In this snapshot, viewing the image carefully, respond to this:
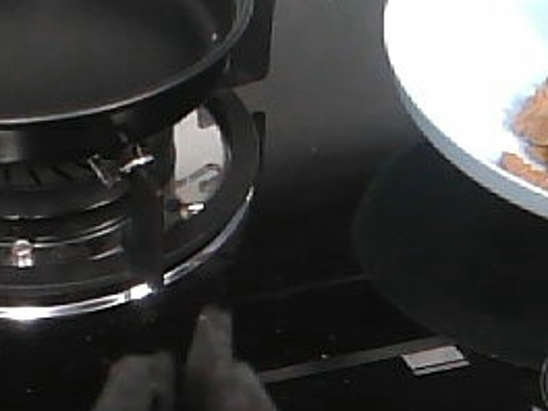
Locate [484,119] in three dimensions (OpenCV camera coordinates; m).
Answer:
(0.083, -0.034, 0.413)

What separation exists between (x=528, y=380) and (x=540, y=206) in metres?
0.059

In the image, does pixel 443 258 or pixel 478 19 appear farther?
pixel 478 19

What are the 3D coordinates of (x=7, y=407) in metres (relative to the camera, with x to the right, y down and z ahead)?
(-0.087, 0.066, 0.328)

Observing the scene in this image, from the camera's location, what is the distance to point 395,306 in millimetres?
375

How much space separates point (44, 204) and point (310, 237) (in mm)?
105

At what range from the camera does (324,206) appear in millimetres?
416

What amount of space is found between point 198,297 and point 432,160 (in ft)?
0.434

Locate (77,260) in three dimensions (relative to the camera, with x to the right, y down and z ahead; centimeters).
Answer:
(-7.1, 2.0, 36.3)

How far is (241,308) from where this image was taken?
37.0 cm

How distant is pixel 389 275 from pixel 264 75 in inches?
4.80

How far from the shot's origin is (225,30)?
371 millimetres

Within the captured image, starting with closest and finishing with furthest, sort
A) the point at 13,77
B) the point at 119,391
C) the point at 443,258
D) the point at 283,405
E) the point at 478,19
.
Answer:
the point at 119,391 → the point at 283,405 → the point at 13,77 → the point at 443,258 → the point at 478,19

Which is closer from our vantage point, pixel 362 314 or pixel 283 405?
pixel 283 405

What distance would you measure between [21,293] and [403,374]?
13.4 cm

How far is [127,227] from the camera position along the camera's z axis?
1.210 ft

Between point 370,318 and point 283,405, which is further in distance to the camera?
point 370,318

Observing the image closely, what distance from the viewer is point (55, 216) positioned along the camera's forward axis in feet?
1.202

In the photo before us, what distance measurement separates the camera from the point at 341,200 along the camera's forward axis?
0.420 meters

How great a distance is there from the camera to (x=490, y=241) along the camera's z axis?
1.329 feet

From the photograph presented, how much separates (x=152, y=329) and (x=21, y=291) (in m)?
0.048

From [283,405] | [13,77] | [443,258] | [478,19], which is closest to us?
[283,405]

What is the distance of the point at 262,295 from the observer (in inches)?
14.76
